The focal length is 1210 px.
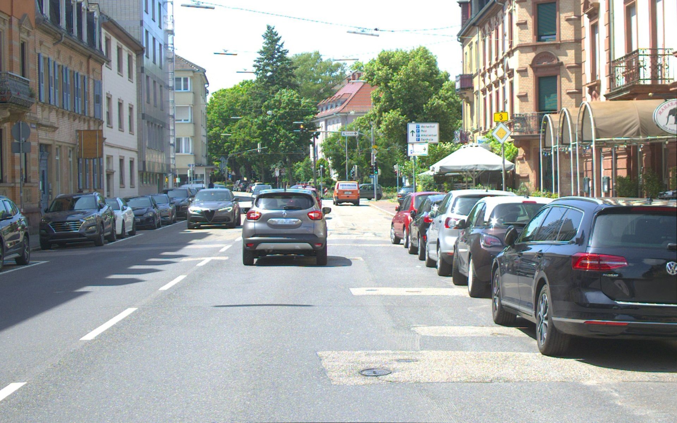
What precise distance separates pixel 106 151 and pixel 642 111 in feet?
99.3

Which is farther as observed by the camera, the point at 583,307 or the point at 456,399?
the point at 583,307

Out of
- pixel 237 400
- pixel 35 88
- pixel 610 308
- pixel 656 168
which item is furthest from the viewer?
pixel 35 88

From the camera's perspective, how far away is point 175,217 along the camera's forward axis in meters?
54.9

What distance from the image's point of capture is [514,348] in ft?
39.4

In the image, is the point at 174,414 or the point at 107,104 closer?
the point at 174,414

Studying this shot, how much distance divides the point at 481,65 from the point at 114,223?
43.9 meters

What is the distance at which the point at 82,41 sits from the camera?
51.6 meters

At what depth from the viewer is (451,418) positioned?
321 inches

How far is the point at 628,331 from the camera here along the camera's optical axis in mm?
10063

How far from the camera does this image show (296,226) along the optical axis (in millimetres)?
23944

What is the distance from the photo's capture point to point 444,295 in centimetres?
1795

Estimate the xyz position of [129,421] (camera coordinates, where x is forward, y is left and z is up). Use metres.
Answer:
(7.94, 1.36, -1.40)

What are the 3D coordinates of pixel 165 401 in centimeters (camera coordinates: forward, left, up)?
(876, 124, -140)

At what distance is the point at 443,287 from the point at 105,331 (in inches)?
305

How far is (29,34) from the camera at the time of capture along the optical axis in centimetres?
4292

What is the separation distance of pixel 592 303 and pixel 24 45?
115 ft

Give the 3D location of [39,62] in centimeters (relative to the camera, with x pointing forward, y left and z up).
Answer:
(4438, 1090, 529)

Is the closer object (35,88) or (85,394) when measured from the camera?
(85,394)

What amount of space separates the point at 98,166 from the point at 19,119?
53.6 feet

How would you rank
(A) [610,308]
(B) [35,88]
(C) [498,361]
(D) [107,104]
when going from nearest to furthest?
(A) [610,308]
(C) [498,361]
(B) [35,88]
(D) [107,104]

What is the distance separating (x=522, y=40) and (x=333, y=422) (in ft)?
171

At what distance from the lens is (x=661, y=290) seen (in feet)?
33.2
